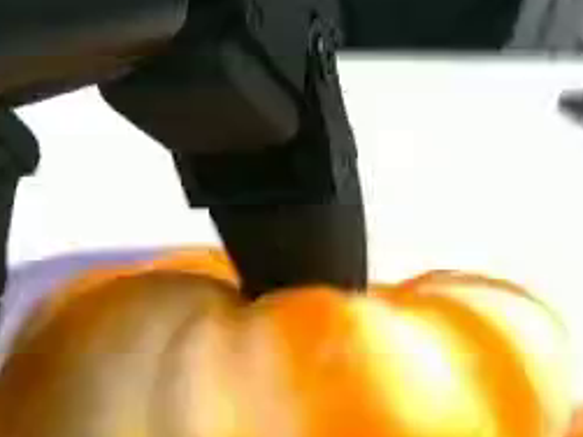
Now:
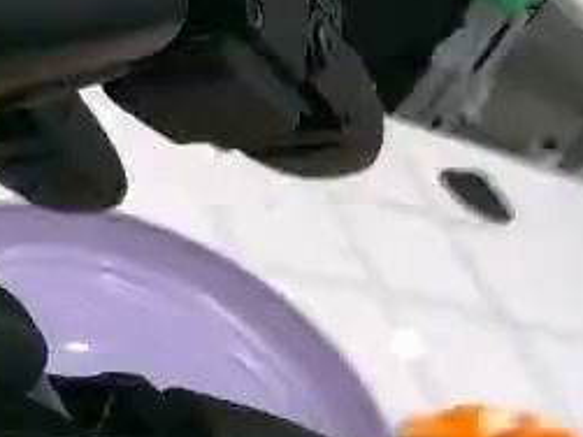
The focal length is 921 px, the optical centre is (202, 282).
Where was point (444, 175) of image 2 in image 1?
[563, 102]
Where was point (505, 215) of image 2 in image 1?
out of view
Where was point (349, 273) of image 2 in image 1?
[465, 245]
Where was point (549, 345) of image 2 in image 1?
out of view
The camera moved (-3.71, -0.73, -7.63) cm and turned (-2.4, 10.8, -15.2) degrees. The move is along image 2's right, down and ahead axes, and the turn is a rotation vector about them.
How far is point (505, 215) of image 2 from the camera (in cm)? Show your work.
In image 1: out of view, so can't triangulate
Depth by eye ≈ 64.0 cm
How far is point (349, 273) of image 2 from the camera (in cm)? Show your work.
In image 1: (465, 245)
Lens distortion: small
Corrected for the turn = (465, 245) rotated by (2.4, -10.8, 15.2) degrees = (292, 254)
Shift in x = 292 - 349 = -57 px
Pixels from centre = 292 - 202 = 90 px
Depth = (focal length * move right - pixels from centre * move ahead) / shift = (921 * (-3.71) - 90 * (-7.63)) / (-57) = (-3416.91 - (-686.7)) / (-57) = -2730.21 / (-57) = 47.9 cm
